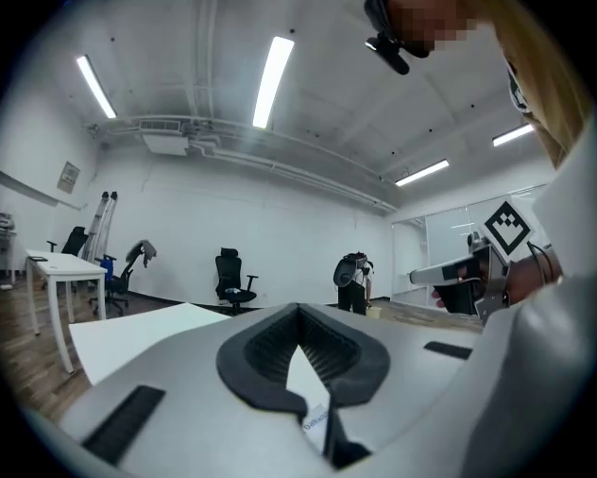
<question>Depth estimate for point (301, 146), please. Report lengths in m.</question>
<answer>about 2.58 metres</answer>
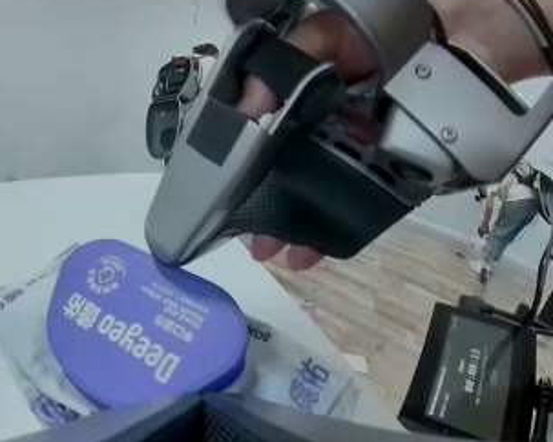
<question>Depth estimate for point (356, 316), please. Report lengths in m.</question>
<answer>about 1.54 metres</answer>
